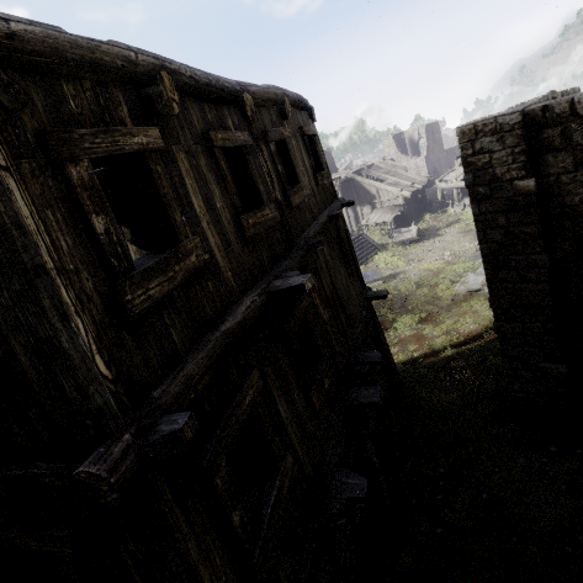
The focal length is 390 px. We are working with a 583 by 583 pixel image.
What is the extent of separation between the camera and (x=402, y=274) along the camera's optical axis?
78.0 ft

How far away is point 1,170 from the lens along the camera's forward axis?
7.72 ft

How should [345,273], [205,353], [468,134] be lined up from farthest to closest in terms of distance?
[345,273] > [468,134] > [205,353]

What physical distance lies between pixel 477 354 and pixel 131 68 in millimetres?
13899

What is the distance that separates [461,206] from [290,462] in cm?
3434

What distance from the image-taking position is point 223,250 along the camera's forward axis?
15.1ft

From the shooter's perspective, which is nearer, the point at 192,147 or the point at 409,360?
the point at 192,147

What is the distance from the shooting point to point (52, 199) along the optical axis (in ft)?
8.77

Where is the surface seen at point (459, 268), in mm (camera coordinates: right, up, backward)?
(9476, 1335, -21927)

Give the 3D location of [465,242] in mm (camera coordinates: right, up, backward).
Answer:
(11629, 3299, -25780)

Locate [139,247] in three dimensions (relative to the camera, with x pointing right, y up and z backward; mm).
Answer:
(-4011, 1196, -10539)

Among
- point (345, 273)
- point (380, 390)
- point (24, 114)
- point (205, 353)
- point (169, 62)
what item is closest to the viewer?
point (24, 114)

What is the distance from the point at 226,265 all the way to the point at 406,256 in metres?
23.8

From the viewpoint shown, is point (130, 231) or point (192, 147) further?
point (130, 231)

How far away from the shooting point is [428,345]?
1608 cm

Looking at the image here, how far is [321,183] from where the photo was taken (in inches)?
360

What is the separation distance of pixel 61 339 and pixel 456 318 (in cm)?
1700

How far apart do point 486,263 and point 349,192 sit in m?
31.1

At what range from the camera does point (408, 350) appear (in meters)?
16.4

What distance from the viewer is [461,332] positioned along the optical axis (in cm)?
1597

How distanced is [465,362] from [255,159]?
11140mm

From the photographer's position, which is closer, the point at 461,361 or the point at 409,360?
the point at 461,361

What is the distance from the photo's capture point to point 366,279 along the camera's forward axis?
2491cm
